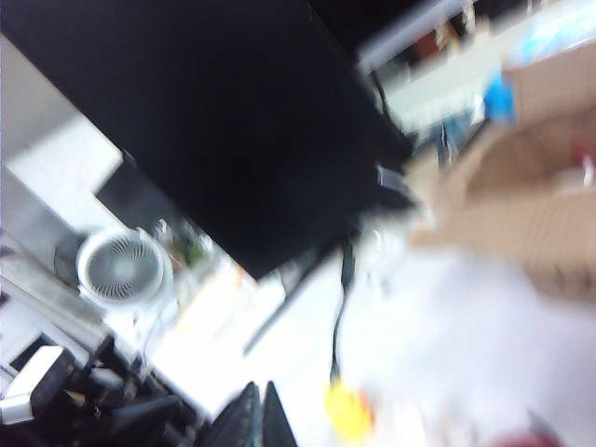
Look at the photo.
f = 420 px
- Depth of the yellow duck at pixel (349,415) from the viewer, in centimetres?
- The camera is 38.1 centimetres from the yellow duck at pixel (349,415).
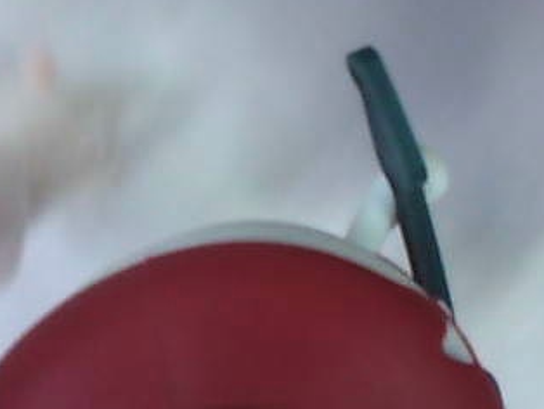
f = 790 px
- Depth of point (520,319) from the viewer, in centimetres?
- The camera is 20.4 centimetres from point (520,319).
